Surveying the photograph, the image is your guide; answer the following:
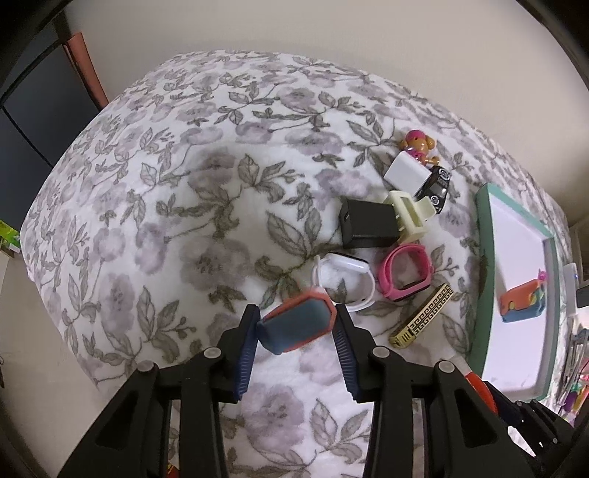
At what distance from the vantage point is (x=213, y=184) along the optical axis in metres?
0.24

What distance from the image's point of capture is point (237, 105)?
0.30 metres

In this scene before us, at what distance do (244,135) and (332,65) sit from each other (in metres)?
0.30

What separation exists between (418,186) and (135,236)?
1.072 feet

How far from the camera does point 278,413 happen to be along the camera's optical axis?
0.540ft

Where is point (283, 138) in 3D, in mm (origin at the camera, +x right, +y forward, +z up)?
(-14, 267, 148)

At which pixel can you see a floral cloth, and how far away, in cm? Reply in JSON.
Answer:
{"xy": [206, 228], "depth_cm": 22.2}

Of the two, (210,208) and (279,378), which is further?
(210,208)

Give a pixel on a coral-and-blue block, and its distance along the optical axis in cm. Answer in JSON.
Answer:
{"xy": [296, 324], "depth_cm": 9.9}

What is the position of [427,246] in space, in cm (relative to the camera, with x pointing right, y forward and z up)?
(14.9, 22.1, 0.7)

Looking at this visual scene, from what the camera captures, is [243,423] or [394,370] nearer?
[394,370]

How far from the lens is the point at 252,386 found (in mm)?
173

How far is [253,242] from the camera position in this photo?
0.22 meters

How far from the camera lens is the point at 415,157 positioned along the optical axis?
0.24 metres

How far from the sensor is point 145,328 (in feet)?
0.61

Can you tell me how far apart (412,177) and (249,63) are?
429mm

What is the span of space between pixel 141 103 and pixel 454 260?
623 mm

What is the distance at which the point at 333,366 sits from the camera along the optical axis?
0.18 meters

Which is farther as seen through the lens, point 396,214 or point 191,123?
point 191,123
